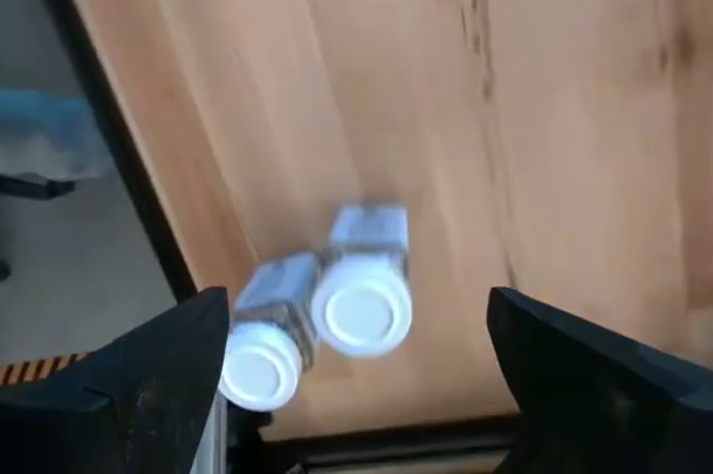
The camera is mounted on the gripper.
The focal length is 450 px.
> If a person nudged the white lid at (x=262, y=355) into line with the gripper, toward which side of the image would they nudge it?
Right.
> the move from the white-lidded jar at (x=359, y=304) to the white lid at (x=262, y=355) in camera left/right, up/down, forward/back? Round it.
Left: 0.04 metres / down: 0.03 metres / forward: 0.02 metres.
